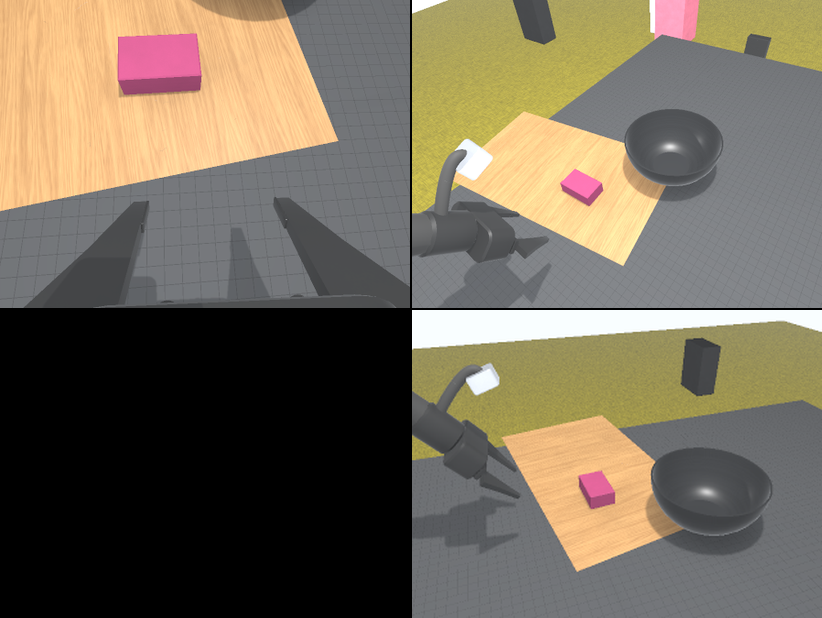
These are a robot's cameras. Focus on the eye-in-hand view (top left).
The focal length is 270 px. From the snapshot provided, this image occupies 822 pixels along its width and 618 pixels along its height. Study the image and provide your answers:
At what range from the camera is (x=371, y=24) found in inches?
11.28

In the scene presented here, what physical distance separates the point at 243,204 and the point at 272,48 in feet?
0.52

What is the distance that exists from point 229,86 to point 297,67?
7.3 centimetres

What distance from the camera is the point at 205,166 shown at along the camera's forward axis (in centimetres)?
23.2

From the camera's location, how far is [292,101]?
254mm

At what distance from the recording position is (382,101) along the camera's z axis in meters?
0.26

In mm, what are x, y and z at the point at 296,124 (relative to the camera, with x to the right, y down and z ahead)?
(84, -28, 248)

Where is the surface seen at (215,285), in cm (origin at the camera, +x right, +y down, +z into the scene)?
(0.8, 9.6, 20.8)

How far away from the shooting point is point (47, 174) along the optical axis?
0.22m

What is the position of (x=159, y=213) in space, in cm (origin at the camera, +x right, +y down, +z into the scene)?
(-3.6, 4.6, 21.9)

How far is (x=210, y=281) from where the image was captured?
0.683 feet

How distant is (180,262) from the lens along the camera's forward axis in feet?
0.69

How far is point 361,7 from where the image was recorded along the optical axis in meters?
0.29

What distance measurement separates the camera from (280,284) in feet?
0.69
